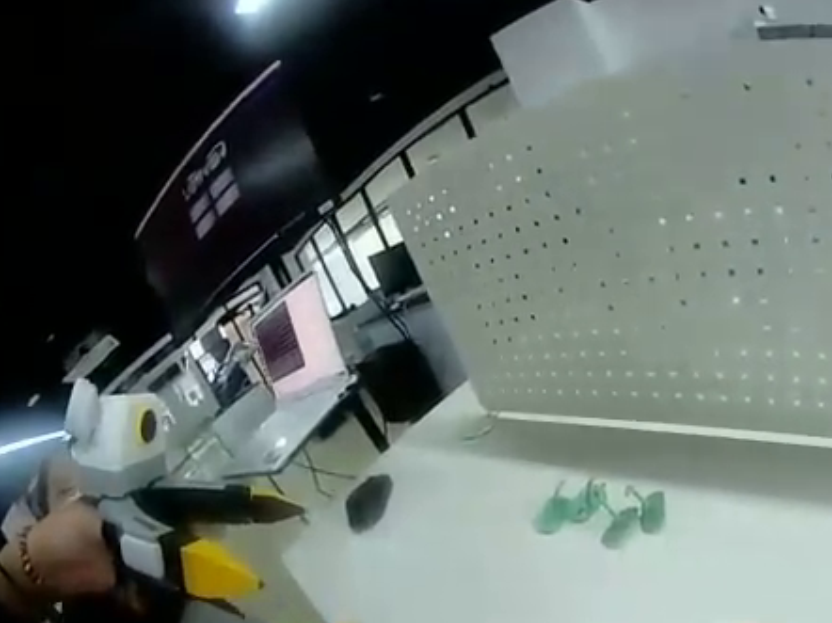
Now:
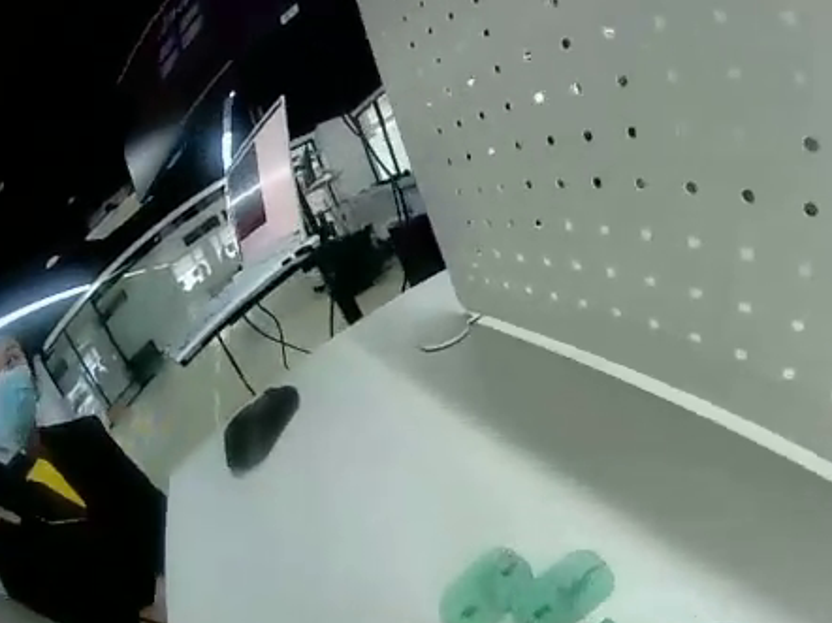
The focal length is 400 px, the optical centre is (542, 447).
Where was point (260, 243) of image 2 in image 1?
[299, 384]
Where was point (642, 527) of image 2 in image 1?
[611, 474]
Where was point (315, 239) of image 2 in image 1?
[355, 378]
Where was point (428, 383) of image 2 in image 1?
[481, 452]
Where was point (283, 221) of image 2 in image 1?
[323, 365]
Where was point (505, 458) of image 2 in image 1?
[541, 470]
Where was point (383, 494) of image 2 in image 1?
[481, 502]
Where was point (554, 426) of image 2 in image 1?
[560, 452]
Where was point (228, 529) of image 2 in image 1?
[371, 556]
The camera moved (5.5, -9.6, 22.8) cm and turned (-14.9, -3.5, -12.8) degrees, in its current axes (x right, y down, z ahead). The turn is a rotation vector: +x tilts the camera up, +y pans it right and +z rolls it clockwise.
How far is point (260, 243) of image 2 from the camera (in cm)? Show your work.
In image 1: (299, 384)
Lens distortion: too large to triangulate
Depth by eye ≈ 49.6 cm
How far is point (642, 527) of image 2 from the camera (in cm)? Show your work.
In image 1: (611, 474)
Lens distortion: small
Without the rotation = (611, 474) rotated by (14.9, 3.5, 12.8) degrees = (641, 387)
Shift in y = 387 - 527 = -140 px
Pixels from centre = 387 - 447 = -60 px
Depth = (focal length · move down - pixels from centre · move ahead) / shift = (400 · (-9.6) - (-60) · 22.8) / (-140) = (-3840 - (-1368)) / (-140) = -2472 / (-140) = 17.7 cm
